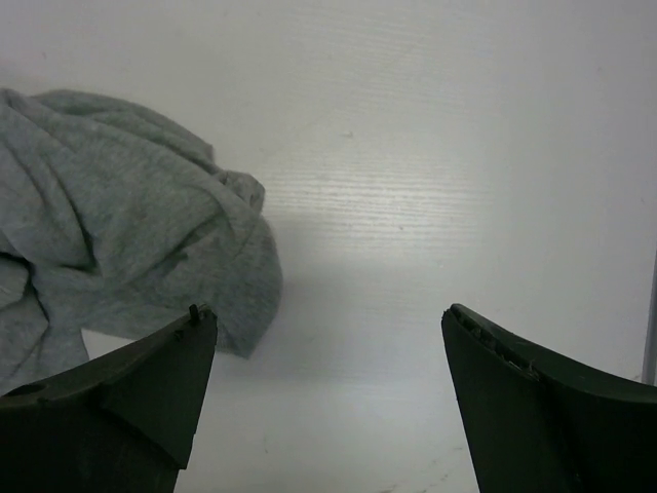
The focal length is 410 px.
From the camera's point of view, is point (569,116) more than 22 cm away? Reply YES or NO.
YES
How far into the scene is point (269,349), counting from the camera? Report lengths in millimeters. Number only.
289
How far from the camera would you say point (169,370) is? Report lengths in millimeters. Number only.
104
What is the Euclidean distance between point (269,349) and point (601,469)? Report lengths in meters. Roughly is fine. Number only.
0.25
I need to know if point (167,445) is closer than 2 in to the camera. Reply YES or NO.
NO
